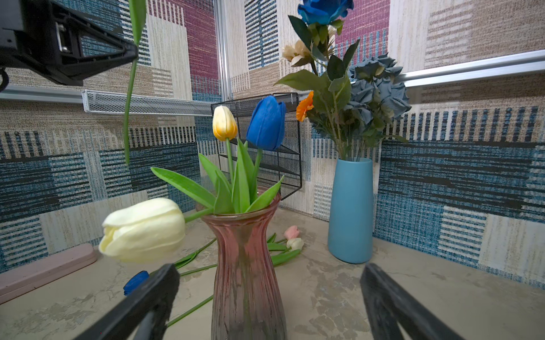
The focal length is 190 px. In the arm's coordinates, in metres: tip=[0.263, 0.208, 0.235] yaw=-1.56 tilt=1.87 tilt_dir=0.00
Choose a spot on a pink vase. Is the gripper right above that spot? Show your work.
Pink vase: pixel (248, 316)
Going straight down, the gripper lands: below the picture
Gap right in the picture ~ -0.025 m
Gap up in the picture ~ 0.101 m
Picture right, in the arm's axes = (cos(yaw), sin(yaw)) = (cos(-1.56), sin(-1.56)) = (0.011, -1.000)
Picture up, in the arm's axes = (-sin(yaw), cos(yaw)) = (1.000, 0.011)
Move = gap right * picture right + gap up * picture up = -0.025 * (0.011, -1.000) + 0.101 * (1.000, 0.011) = (0.101, 0.026) m
Goal = tip + move = (0.263, 0.208) + (0.101, 0.026) = (0.364, 0.234) m
Distance to move = sqrt(0.101**2 + 0.026**2) = 0.104 m
Lined up (within 0.02 m)? 0.104 >= 0.02, so no
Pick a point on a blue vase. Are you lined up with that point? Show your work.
Blue vase: pixel (350, 213)
Going straight down, the gripper lands: below the picture
Gap right in the picture ~ 0.174 m
Gap up in the picture ~ 0.302 m
Picture right, in the arm's axes = (cos(yaw), sin(yaw)) = (cos(-1.56), sin(-1.56)) = (0.011, -1.000)
Picture up, in the arm's axes = (-sin(yaw), cos(yaw)) = (1.000, 0.011)
Move = gap right * picture right + gap up * picture up = 0.174 * (0.011, -1.000) + 0.302 * (1.000, 0.011) = (0.304, -0.171) m
Goal = tip + move = (0.263, 0.208) + (0.304, -0.171) = (0.567, 0.037) m
Distance to move = sqrt(0.304**2 + (-0.171)**2) = 0.349 m
Lined up (within 0.02 m)? 0.349 >= 0.02, so no
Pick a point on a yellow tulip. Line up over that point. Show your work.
Yellow tulip: pixel (224, 124)
Going straight down, the gripper lands: below the picture
Gap right in the picture ~ -0.055 m
Gap up in the picture ~ 0.178 m
Picture right, in the arm's axes = (cos(yaw), sin(yaw)) = (cos(-1.56), sin(-1.56)) = (0.011, -1.000)
Picture up, in the arm's axes = (-sin(yaw), cos(yaw)) = (1.000, 0.011)
Move = gap right * picture right + gap up * picture up = -0.055 * (0.011, -1.000) + 0.178 * (1.000, 0.011) = (0.177, 0.057) m
Goal = tip + move = (0.263, 0.208) + (0.177, 0.057) = (0.440, 0.265) m
Distance to move = sqrt(0.177**2 + 0.057**2) = 0.186 m
Lined up before the move (within 0.02 m)? 0.186 >= 0.02, so no
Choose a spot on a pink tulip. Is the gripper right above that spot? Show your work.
Pink tulip: pixel (292, 231)
Going straight down, the gripper lands: below the picture
Gap right in the picture ~ 0.059 m
Gap up in the picture ~ 0.389 m
Picture right, in the arm's axes = (cos(yaw), sin(yaw)) = (cos(-1.56), sin(-1.56)) = (0.011, -1.000)
Picture up, in the arm's axes = (-sin(yaw), cos(yaw)) = (1.000, 0.011)
Move = gap right * picture right + gap up * picture up = 0.059 * (0.011, -1.000) + 0.389 * (1.000, 0.011) = (0.390, -0.055) m
Goal = tip + move = (0.263, 0.208) + (0.390, -0.055) = (0.653, 0.153) m
Distance to move = sqrt(0.390**2 + (-0.055)**2) = 0.394 m
Lined up (within 0.02 m)? 0.394 >= 0.02, so no
